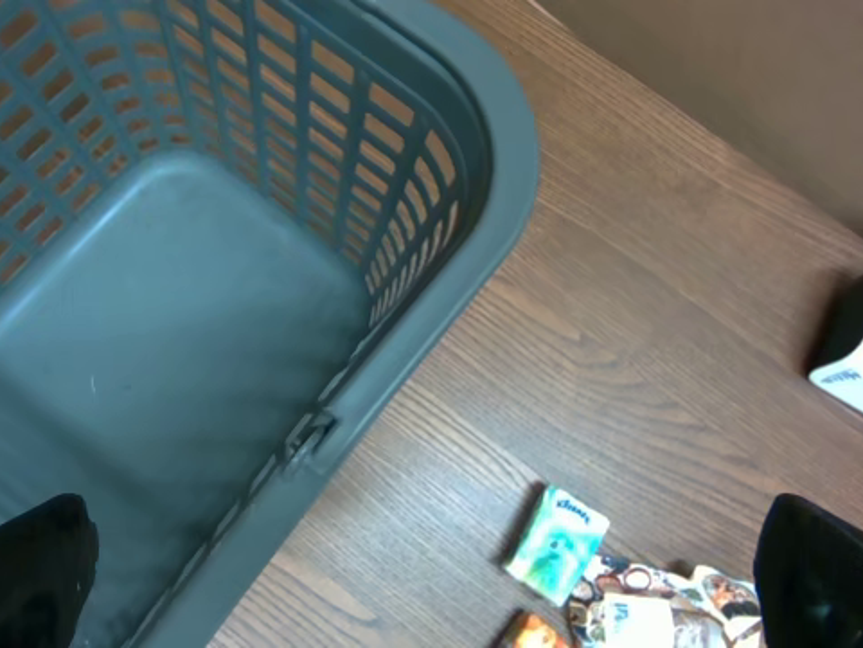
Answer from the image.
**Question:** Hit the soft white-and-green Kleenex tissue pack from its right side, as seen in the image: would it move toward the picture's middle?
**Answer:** Yes

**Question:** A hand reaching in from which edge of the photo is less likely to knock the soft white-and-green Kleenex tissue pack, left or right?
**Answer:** Left

